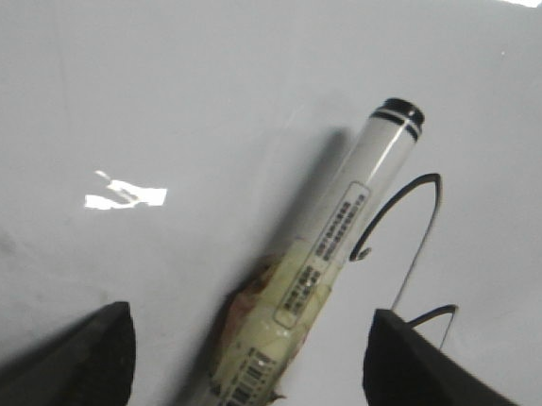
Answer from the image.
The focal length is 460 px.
In the direction the gripper is pointing, how far off is the marker at <337, 235> in centimetres?
Answer:
1.4 centimetres.
What's the vertical misalignment between the gripper heading and the marker at <337, 235>, seen in the wrist cam?
[1] 2.2 centimetres up
[2] 2.2 centimetres down
Answer:
[1]
sideways move needed to align with the marker at <337, 235>?
[1] 2.3 centimetres to the right
[2] 2.3 centimetres to the left
Answer:
[1]
